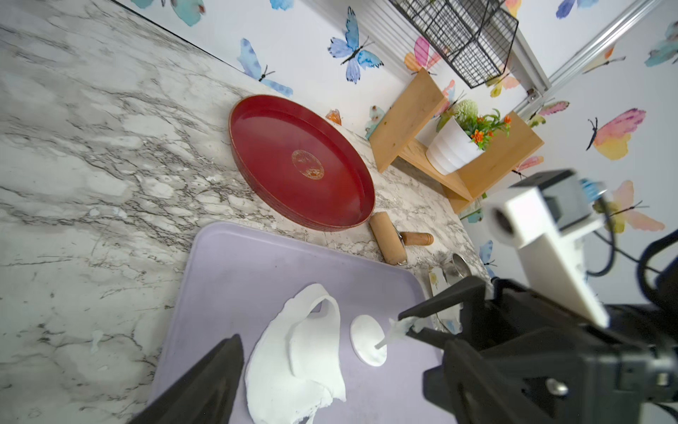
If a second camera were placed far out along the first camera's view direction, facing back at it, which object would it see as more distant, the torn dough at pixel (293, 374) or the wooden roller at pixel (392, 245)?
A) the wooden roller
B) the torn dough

B) the torn dough

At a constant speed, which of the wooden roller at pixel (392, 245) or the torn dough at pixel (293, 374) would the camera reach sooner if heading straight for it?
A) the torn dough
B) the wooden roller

A) the torn dough

